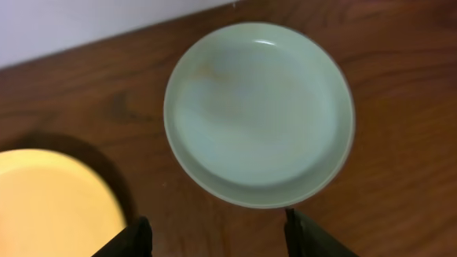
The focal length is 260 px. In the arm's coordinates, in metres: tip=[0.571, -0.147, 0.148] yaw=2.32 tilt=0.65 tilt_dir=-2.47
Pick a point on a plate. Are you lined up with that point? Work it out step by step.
Plate: pixel (258, 109)
Where the gripper would land, going straight down: (202, 212)
Offset right in the picture ≈ 0.058 m
Offset up in the picture ≈ 0.105 m
Picture right, in the arm's axes = (cos(yaw), sin(yaw)) = (cos(2.32), sin(2.32)) = (-0.681, 0.732)
Picture up, in the arm's axes = (-sin(yaw), cos(yaw)) = (-0.732, -0.681)
Move = offset right * picture right + offset up * picture up = 0.058 * (-0.681, 0.732) + 0.105 * (-0.732, -0.681) = (-0.116, -0.029) m
New position = tip + move = (0.571, -0.147) + (-0.116, -0.029) = (0.455, -0.176) m
Length of the move = sqrt((-0.116)^2 + (-0.029)^2) = 0.120 m
Lined up (within 0.02 m)? 0.120 >= 0.02, so no
